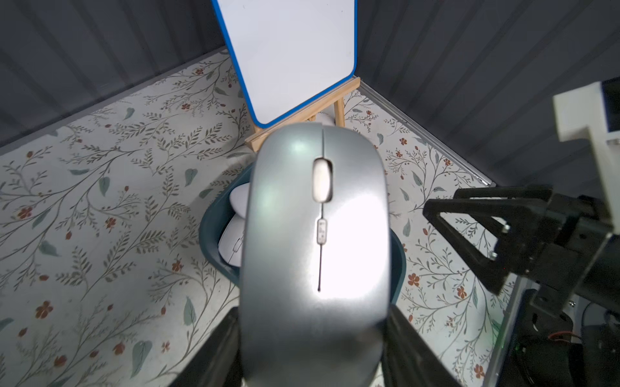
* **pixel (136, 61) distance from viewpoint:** 40.0 centimeters
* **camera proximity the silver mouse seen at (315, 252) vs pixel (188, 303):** the silver mouse seen at (315, 252)
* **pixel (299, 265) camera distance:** 7.5 centimeters
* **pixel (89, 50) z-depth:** 34.6 centimeters
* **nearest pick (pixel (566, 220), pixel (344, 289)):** pixel (344, 289)
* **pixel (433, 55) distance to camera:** 42.5 centimeters
